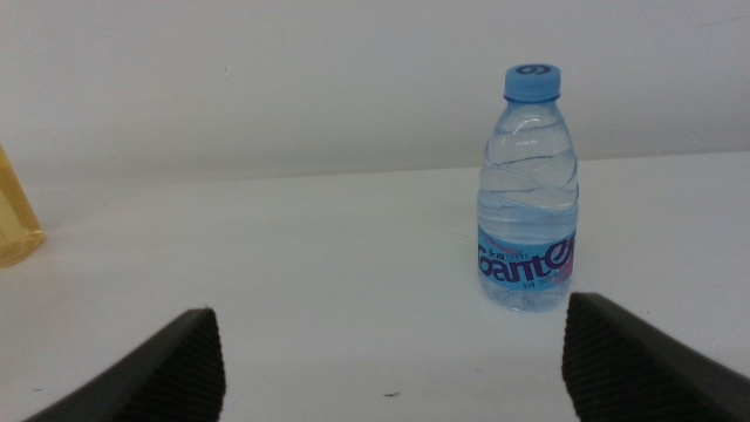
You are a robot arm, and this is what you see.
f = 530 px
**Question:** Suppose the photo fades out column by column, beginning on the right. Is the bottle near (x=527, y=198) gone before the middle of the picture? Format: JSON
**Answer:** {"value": "yes"}

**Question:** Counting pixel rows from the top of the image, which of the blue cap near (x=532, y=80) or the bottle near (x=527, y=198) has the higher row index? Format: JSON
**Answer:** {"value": "the bottle"}

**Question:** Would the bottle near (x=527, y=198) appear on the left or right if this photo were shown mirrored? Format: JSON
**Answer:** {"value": "left"}

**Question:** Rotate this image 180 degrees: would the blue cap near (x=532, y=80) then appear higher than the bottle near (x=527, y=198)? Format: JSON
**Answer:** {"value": "no"}

